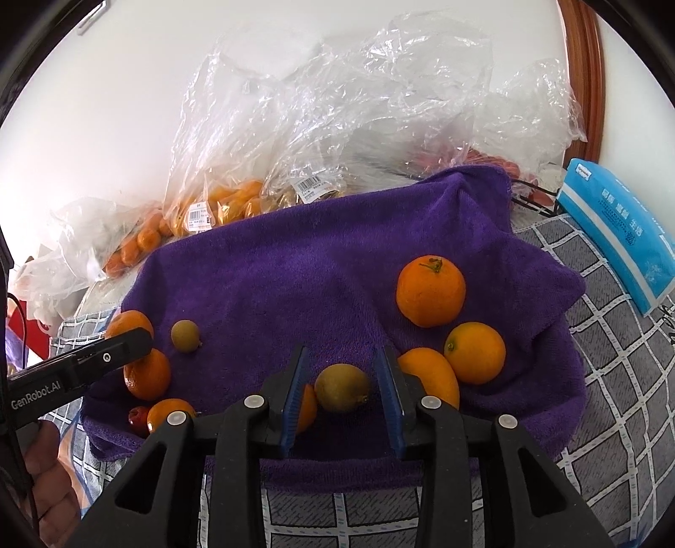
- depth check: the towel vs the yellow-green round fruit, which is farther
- the towel
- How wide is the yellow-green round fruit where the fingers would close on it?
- 28mm
